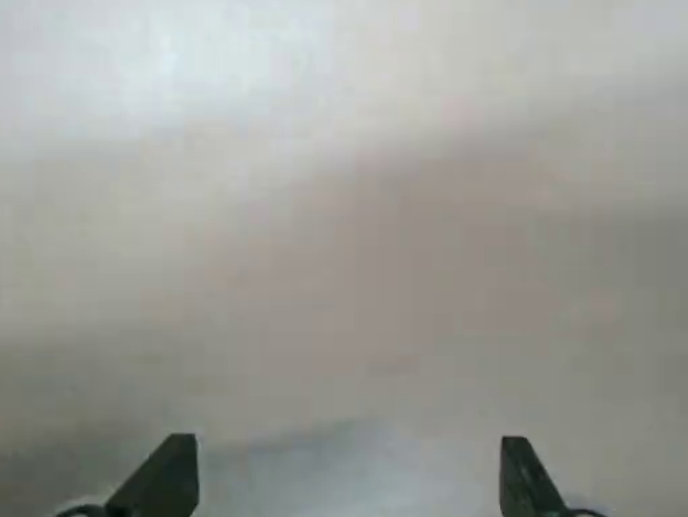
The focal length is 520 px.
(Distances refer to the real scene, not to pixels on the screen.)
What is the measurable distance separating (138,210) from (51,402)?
0.102m

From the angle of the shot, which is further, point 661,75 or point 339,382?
point 339,382

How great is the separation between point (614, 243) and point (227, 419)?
0.178m

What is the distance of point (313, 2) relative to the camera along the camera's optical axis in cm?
18.4

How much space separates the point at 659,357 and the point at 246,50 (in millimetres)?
200

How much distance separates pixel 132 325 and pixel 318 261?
8.6 cm

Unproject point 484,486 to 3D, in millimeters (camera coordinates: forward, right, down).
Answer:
(228, 64, 103)

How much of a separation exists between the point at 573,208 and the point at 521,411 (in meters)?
0.088

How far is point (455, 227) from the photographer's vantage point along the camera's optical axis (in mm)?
199

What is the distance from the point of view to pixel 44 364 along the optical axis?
235 millimetres

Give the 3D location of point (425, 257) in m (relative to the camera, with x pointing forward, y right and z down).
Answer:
(0.203, 0.032, 0.000)

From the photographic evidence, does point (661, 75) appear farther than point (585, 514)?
Yes

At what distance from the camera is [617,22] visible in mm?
174

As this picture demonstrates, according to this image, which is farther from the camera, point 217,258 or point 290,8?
point 217,258

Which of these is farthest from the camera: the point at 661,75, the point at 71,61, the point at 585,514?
the point at 71,61

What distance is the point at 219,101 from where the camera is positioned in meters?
0.197

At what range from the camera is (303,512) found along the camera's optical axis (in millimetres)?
241

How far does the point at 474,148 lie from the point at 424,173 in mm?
20

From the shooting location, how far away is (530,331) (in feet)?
0.674

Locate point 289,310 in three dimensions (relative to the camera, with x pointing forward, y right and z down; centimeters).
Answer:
(21.6, -2.2, 2.2)

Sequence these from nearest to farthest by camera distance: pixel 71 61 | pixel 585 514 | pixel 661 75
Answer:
1. pixel 585 514
2. pixel 661 75
3. pixel 71 61

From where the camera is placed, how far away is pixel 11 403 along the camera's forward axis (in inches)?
9.54

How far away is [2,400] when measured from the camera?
0.796 feet
